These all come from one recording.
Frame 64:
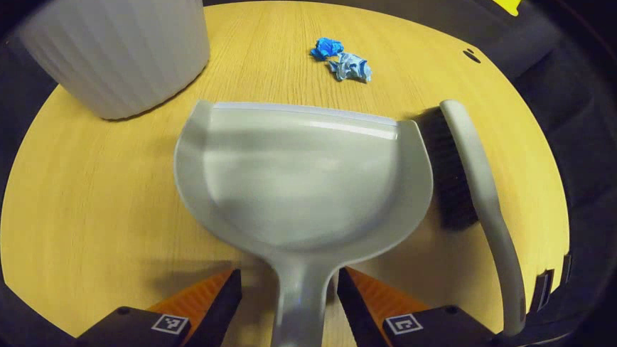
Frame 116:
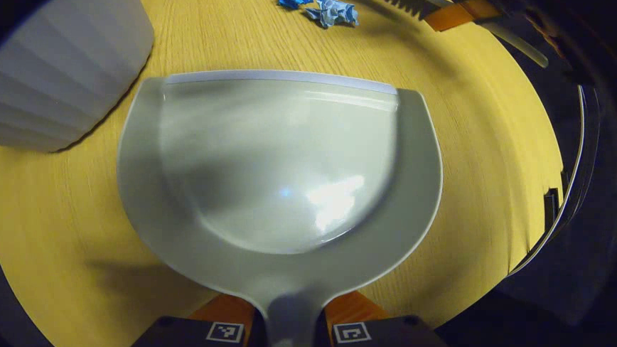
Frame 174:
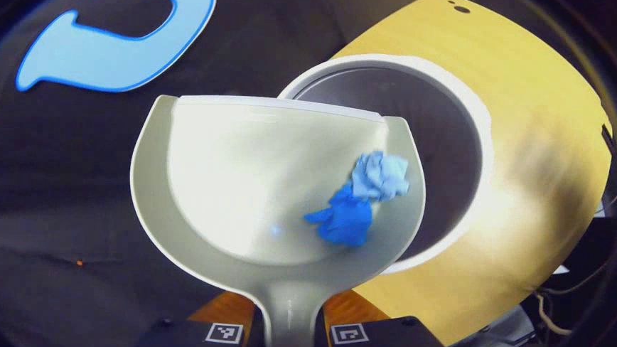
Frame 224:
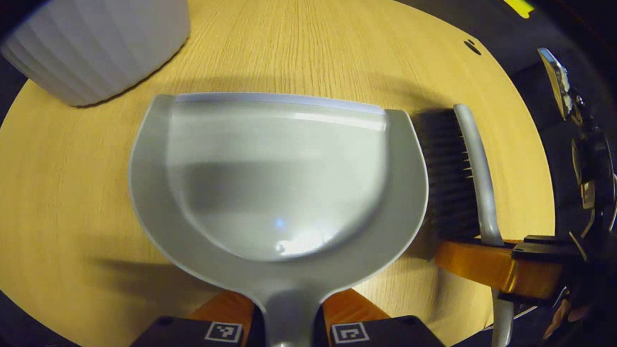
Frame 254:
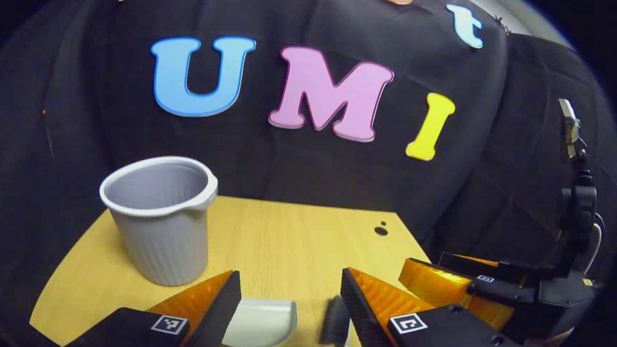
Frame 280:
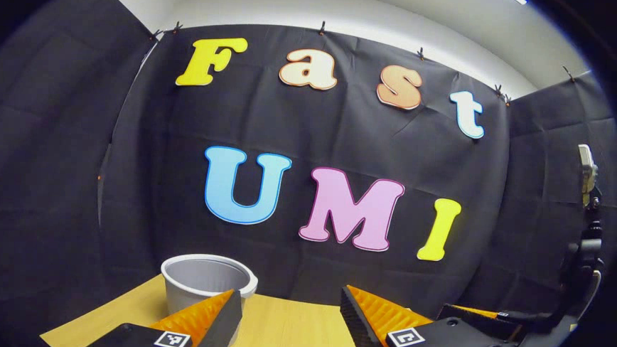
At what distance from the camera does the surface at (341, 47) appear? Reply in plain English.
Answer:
Somewhere near 57.0 cm.
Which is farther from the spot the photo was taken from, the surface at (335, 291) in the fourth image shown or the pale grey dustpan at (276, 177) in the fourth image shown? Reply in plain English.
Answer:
The pale grey dustpan at (276, 177) in the fourth image shown, by depth.
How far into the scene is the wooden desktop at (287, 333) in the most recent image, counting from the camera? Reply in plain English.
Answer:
41.0 cm.
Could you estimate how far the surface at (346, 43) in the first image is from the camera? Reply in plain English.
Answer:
The camera is 28.6 cm from the surface at (346, 43) in the first image.
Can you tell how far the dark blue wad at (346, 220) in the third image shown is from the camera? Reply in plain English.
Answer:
It's about 15.2 cm away.
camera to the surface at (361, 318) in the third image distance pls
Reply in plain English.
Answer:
Depth: 8.6 cm.
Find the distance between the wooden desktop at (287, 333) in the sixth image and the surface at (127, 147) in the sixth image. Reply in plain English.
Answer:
Around 74.0 cm, point to point.
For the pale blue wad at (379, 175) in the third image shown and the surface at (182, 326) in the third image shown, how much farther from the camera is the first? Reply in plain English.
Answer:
by 10.4 cm
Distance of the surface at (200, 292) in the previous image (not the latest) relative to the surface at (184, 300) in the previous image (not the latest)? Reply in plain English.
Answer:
About 1.3 cm.
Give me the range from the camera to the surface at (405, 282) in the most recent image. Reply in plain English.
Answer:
55.8 cm, roughly.
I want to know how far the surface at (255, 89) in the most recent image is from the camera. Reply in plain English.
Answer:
It's 57.6 cm away.
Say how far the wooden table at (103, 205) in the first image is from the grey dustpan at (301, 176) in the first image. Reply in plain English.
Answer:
About 20.2 cm, straight-line.
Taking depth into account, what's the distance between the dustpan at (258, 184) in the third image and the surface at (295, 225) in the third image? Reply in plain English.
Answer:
About 4.2 cm apart.
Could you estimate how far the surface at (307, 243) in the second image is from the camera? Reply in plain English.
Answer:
Its depth is about 14.8 cm.
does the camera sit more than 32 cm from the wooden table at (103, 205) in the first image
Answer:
No
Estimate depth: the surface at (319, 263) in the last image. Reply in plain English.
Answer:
I'd say 56.2 cm.
